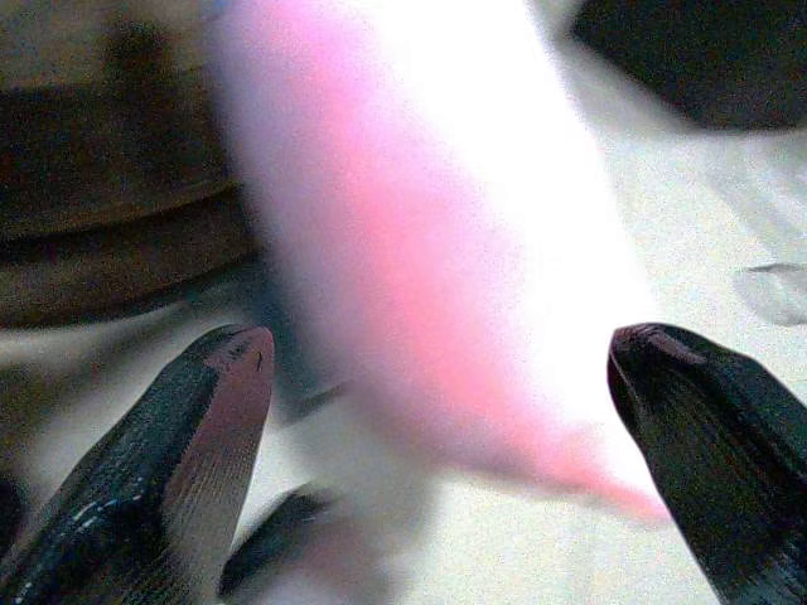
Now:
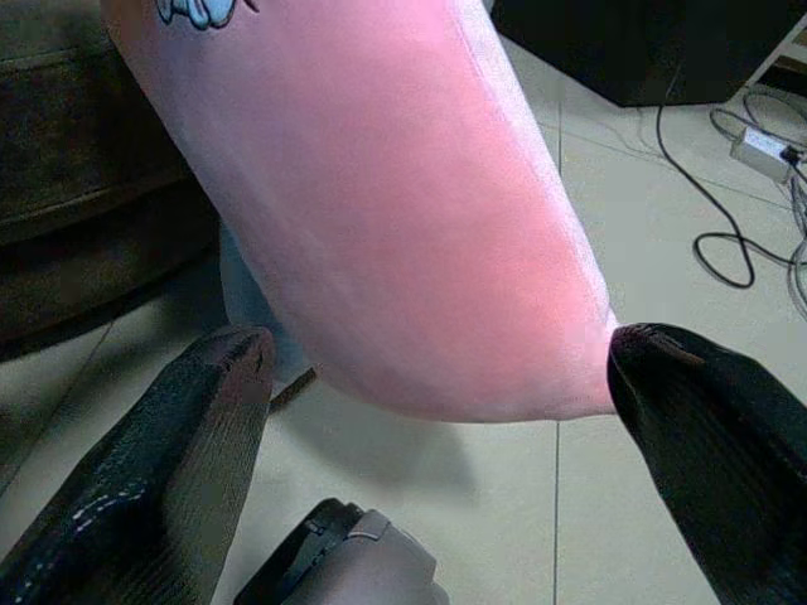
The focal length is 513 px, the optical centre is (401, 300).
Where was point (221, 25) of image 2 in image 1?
moved
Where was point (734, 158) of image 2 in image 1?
out of view
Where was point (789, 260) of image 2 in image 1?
out of view
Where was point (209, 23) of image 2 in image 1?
moved
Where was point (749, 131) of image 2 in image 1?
out of view
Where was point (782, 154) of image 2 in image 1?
out of view
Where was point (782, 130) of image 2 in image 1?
out of view
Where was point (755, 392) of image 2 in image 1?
on the gripper
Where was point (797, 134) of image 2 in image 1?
out of view
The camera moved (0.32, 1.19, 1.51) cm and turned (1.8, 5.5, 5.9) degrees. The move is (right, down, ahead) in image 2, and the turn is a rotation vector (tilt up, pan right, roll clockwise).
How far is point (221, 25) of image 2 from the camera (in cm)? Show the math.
Same point in image 1: it moved, so can't triangulate
Depth ≈ 21.5 cm
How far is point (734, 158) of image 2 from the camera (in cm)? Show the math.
Same point in image 1: out of view, so can't triangulate
Depth ≈ 108.3 cm
